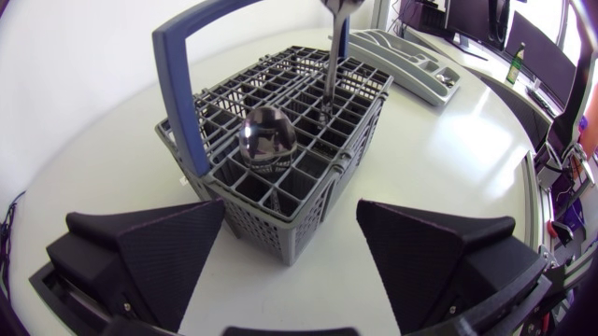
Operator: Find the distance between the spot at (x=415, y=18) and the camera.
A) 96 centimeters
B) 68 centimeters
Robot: A)
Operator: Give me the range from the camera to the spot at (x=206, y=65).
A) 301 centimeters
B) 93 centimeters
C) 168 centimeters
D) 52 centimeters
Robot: D)
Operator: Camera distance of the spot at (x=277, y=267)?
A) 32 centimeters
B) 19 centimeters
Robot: B)
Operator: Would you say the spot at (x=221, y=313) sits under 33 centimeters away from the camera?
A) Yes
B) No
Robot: A)
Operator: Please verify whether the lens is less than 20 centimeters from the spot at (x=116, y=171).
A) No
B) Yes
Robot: A)
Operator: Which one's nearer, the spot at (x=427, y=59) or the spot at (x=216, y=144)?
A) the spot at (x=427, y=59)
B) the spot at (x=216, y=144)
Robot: B)
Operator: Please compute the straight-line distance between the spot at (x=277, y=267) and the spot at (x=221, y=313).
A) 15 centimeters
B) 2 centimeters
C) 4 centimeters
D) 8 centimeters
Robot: D)
